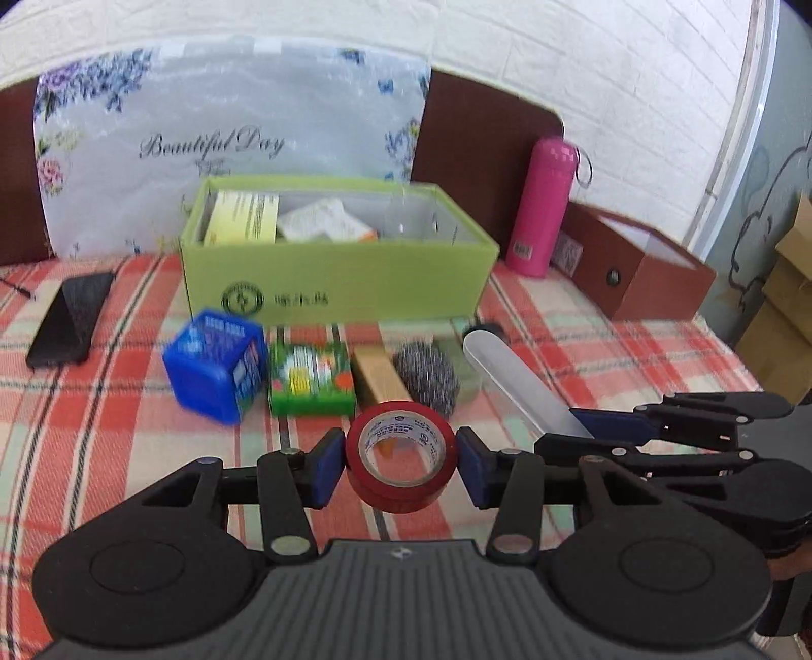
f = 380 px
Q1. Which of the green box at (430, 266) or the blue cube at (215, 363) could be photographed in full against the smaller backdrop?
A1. the blue cube

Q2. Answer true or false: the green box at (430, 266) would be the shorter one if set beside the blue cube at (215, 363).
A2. false

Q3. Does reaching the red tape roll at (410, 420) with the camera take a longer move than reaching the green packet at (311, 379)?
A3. no

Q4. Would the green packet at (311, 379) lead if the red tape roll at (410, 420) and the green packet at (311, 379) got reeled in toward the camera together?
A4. no

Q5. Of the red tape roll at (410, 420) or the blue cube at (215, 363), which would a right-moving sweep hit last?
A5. the red tape roll

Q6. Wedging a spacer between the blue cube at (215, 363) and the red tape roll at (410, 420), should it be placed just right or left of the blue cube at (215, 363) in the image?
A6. right

